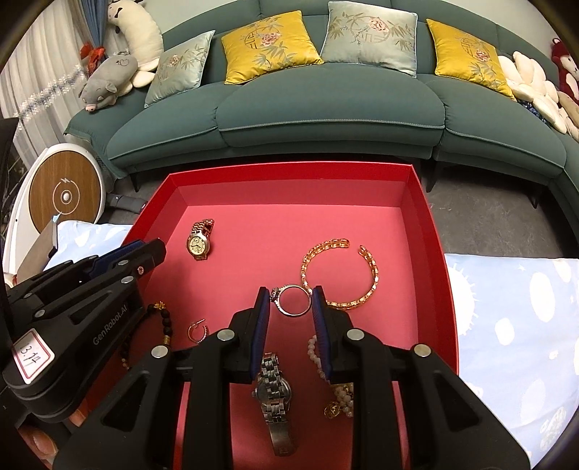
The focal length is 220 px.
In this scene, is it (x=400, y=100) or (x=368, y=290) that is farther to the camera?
(x=400, y=100)

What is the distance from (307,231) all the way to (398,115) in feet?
1.701

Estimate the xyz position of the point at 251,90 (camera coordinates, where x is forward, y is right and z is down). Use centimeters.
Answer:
(62.1, -12.7, -47.9)

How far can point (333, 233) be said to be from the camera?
0.616 ft

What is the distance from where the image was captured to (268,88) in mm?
605

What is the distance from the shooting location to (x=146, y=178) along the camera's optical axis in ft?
3.805

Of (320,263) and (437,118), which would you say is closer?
(320,263)

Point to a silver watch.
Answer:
(273, 392)

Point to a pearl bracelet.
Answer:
[343,396]

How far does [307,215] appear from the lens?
20.5 centimetres

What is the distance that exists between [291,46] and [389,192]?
0.906m

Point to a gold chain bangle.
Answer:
(340, 272)

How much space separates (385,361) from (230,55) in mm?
1146

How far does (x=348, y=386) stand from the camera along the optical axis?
0.336 feet

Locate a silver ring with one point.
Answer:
(294, 300)

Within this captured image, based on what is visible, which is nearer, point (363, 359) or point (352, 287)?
point (363, 359)

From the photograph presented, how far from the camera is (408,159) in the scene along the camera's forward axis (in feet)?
2.216

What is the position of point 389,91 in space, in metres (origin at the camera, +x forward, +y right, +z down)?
(0.496, 0.285, -0.410)

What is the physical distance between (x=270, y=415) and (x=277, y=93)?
2.333 ft

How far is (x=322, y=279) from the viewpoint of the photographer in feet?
0.536

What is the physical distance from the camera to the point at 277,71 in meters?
0.731
